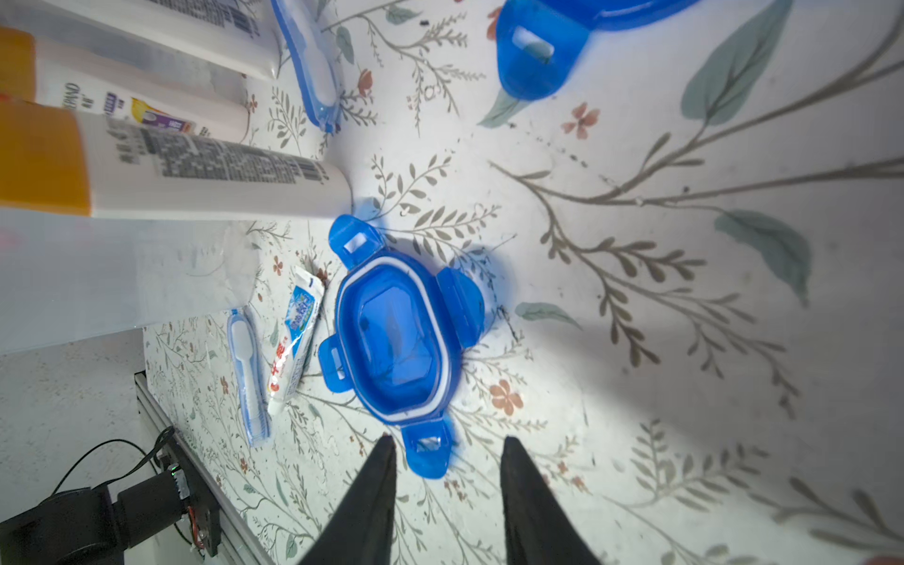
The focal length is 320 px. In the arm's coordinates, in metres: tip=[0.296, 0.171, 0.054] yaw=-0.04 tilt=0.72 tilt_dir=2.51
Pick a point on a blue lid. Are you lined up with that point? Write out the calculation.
Blue lid: pixel (409, 316)
Spot straight below the gripper: (515, 398)
Gap right in the image: about -0.057 m
Gap up in the image: about 0.026 m
Image right, in the arm's axes = (cos(yaw), sin(yaw)) = (cos(-0.04), sin(-0.04)) = (0.999, -0.040)
Image up, in the arm's axes = (-sin(yaw), cos(yaw)) = (0.040, 0.999)
Move = gap right * image right + gap up * image up = -0.057 * (0.999, -0.040) + 0.026 * (0.040, 0.999) = (-0.056, 0.028) m
Target = tip + move = (0.296, 0.171) + (-0.056, 0.028) = (0.240, 0.199) m
Distance to move = sqrt((-0.056)^2 + 0.028^2) = 0.063 m
Lined up (within 0.02 m)? 0.063 >= 0.02, so no
